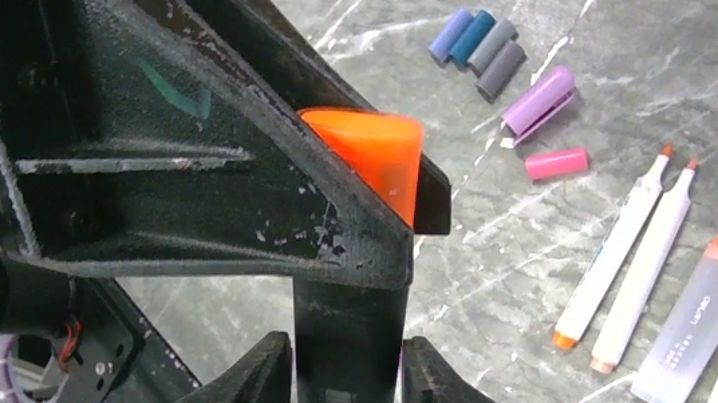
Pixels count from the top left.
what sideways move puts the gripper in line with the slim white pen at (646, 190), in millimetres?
Right by 139 mm.

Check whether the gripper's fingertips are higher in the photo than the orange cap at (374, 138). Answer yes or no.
No.

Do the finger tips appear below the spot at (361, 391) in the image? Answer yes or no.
No.

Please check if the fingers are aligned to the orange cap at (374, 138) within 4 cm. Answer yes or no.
No.

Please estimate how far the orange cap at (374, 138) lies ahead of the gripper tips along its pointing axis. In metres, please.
0.011 m.

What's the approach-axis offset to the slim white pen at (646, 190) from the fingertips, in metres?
0.131 m.

